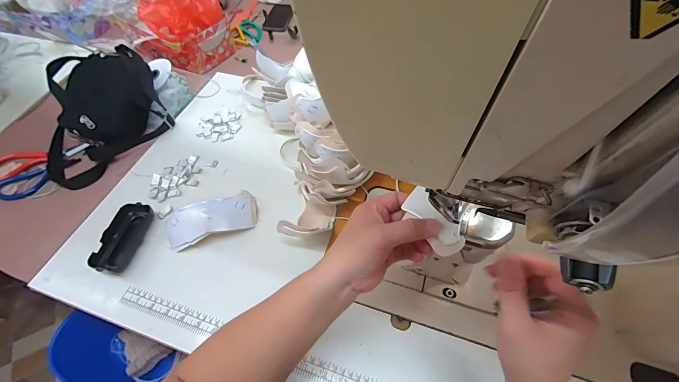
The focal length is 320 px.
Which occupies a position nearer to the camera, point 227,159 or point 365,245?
point 365,245

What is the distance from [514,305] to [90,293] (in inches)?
20.98

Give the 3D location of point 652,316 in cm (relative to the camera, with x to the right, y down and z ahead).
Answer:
(36.4, 14.6, 36.8)

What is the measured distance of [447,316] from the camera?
418 mm

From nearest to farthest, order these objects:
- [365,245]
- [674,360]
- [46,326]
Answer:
1. [365,245]
2. [674,360]
3. [46,326]

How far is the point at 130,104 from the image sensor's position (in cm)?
64.9

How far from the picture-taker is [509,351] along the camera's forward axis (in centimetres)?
24.9

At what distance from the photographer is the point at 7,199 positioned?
1.919ft

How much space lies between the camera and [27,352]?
1076mm

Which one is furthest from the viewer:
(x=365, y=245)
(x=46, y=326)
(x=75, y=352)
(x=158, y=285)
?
(x=46, y=326)

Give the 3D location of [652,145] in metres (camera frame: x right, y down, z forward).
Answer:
(0.083, -0.012, 0.084)

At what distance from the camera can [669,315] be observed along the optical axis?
0.357 m

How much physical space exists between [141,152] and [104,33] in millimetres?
666

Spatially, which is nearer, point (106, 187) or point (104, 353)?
point (106, 187)

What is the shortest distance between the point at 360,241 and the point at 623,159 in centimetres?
21.0

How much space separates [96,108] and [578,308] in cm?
79.8

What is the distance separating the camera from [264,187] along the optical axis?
1.810 feet

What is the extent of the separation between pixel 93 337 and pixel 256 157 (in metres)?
0.929

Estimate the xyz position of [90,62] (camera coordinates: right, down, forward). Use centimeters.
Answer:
(-50.3, -26.0, 63.9)

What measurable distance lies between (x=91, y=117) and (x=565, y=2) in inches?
29.98

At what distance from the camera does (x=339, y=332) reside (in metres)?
0.417

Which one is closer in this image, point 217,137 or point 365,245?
point 365,245

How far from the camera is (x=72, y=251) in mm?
480
